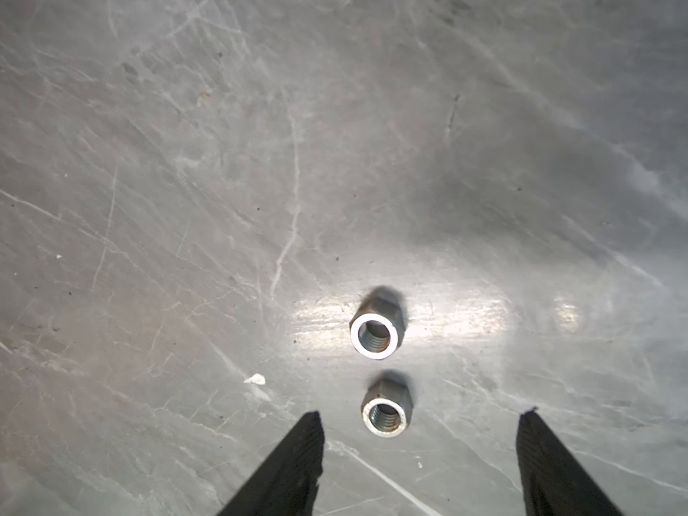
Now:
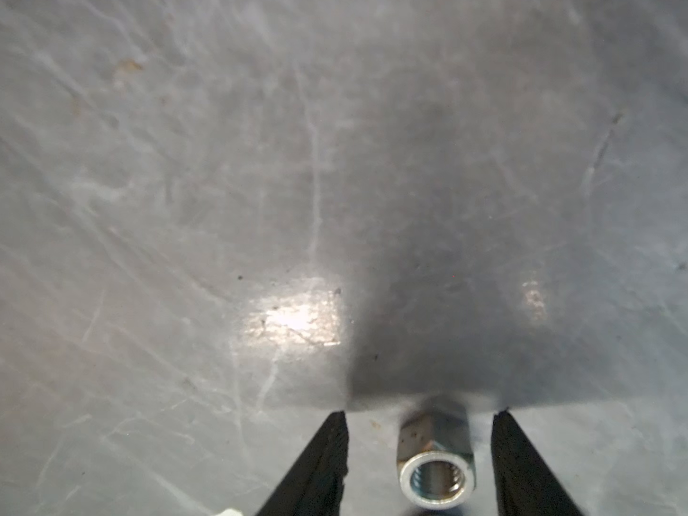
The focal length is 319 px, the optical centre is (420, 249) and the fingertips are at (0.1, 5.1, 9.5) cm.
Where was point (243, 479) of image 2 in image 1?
[264, 350]
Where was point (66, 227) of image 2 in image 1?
[172, 184]
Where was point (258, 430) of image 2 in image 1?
[271, 312]
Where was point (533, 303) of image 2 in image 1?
[429, 218]
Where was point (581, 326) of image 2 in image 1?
[461, 233]
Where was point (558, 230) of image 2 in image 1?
[435, 169]
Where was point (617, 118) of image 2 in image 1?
[457, 97]
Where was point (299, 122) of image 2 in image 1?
[285, 116]
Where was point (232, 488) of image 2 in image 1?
[258, 357]
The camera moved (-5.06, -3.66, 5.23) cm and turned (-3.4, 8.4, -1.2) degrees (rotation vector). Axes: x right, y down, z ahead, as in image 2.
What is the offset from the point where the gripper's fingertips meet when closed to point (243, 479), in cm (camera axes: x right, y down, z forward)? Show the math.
Same point in image 1: (264, 350)
Lens distortion: small
With the camera's turn undone = (264, 350) rotated by (3.4, -8.4, 1.2) degrees = (202, 333)
Disparity in y = 333 - 479 = -146 px
Pixels from centre = 333 - 249 = 84 px
Depth = (focal length * move down - pixels from centre * move ahead) / disparity = (319 * (-3.66) - 84 * 5.23) / (-146) = (-1167.54 - 439.32) / (-146) = -1606.86 / (-146) = 11.0 cm
Right of the camera ≈ -6.1 cm
Down from the camera ≈ 7.4 cm
From the fingertips = (right, down, depth) - fingertips = (-6.1, 7.4, 11.0) - (0.1, 5.1, 9.5) = (-6.2, 2.3, 1.5) cm
Would closing now pinch that exact spot? no
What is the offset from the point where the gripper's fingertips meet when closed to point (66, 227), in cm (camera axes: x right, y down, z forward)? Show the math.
Same point in image 1: (172, 184)
Lens distortion: small
With the camera's turn undone = (172, 184) rotated by (3.4, -8.4, 1.2) degrees = (83, 147)
Disparity in y = 147 - 227 = -80 px
Pixels from centre = 147 - 249 = -102 px
Depth = (focal length * move down - pixels from centre * move ahead) / disparity = (319 * (-3.66) - (-102) * 5.23) / (-80) = (-1167.54 - (-533.46)) / (-80) = -634.08 / (-80) = 7.9 cm
Right of the camera = (x - centre x) * depth / focal length = (66 - 420) * 7.9 / 319 = -8.8 cm
Down from the camera = (y - centre y) * depth / focal length = (227 - 249) * 7.9 / 319 = -0.5 cm
From the fingertips = (right, down, depth) - fingertips = (-8.8, -0.5, 7.9) - (0.1, 5.1, 9.5) = (-8.9, -5.6, -1.6) cm
Would closing now pinch that exact spot? no
